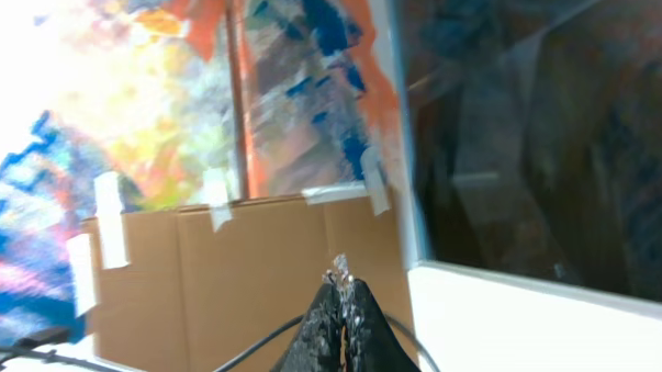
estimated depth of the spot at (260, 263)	93.6 centimetres
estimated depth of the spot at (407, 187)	108.0 centimetres
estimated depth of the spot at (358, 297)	8.1 centimetres
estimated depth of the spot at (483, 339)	75.5 centimetres
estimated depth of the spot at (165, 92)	98.7 centimetres
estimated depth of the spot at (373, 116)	111.1 centimetres
